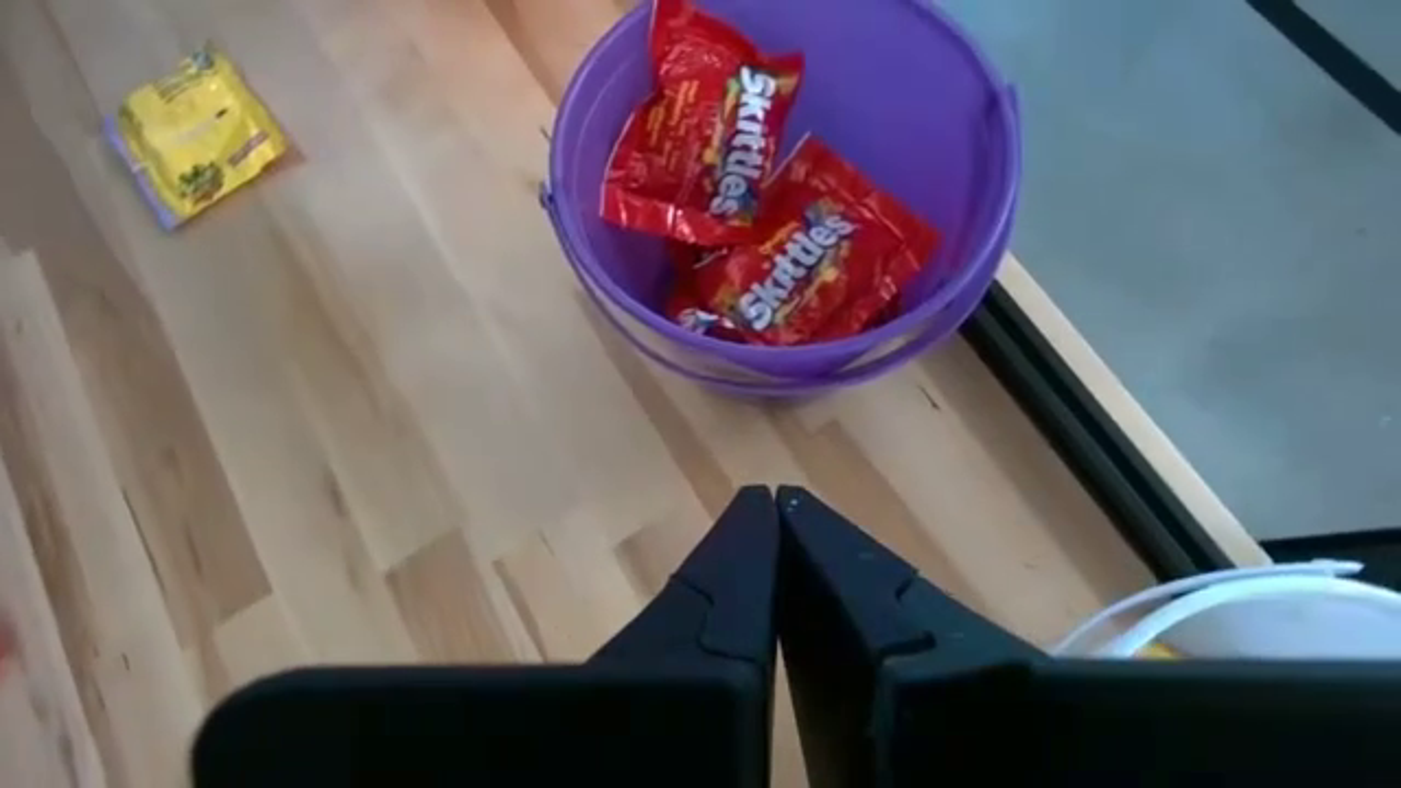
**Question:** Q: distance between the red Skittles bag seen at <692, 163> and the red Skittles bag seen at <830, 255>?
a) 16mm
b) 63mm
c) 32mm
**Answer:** b

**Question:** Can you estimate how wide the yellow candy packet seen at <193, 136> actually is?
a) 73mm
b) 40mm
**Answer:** a

